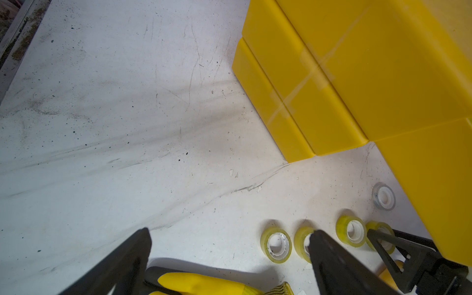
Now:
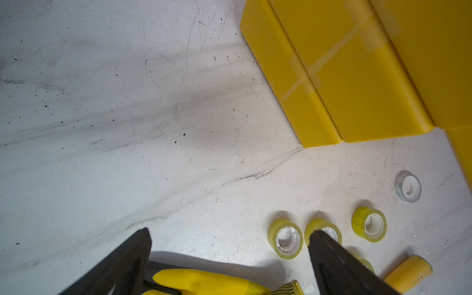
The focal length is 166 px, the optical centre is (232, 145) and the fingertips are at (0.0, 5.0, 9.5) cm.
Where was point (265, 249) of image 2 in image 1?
[259, 255]
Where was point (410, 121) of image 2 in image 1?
[352, 136]
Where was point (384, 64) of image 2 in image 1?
[330, 98]
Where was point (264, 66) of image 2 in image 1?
[252, 97]
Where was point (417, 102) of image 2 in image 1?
[353, 123]
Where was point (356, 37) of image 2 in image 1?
[310, 80]
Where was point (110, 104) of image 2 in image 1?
[126, 130]
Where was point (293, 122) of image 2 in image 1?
[278, 141]
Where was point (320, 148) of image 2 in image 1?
[302, 163]
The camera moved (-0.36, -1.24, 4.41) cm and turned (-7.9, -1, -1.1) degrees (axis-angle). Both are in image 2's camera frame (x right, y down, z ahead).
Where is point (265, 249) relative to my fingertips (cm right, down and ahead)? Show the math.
Match in image 1: (259, 255)
Lens distortion: small
Without the rotation = (259, 255) rotated by (7.9, 1, 1.1) degrees = (258, 225)
Parallax in y = 225 − 249 = -24 px
Pixels from centre = 225 − 145 = 80 px
Depth = (focal length × move down − pixels from centre × move ahead) ÷ parallax = (166 × (-1.24) − 80 × 4.41) ÷ (-24) = (-205.84 − 352.8) ÷ (-24) = -558.64 ÷ (-24) = 23.3 cm
Right of the camera ≈ 4.7 cm
Down from the camera ≈ 13.7 cm
Offset = (right, down, depth) − fingertips = (4.7, 13.7, 23.3) − (0.0, 5.0, 9.5) = (4.7, 8.7, 13.8) cm
Between the fingers? no
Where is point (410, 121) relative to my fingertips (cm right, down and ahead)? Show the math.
Match in image 1: (352, 136)
Lens distortion: small
Without the rotation = (352, 136) rotated by (7.9, 1, 1.1) degrees = (359, 115)
Parallax in x = 359 − 410 = -51 px
Pixels from centre = 359 − 232 = 127 px
Depth = (focal length × move right − pixels from centre × move ahead) ÷ parallax = (166 × (-0.36) − 127 × 4.41) ÷ (-51) = (-59.76 − 560.07) ÷ (-51) = -619.83 ÷ (-51) = 12.2 cm
Right of the camera ≈ 13.1 cm
Down from the camera ≈ -1.6 cm
Offset = (right, down, depth) − fingertips = (13.1, -1.6, 12.2) − (0.0, 5.0, 9.5) = (13.1, -6.6, 2.7) cm
Between the fingers? no
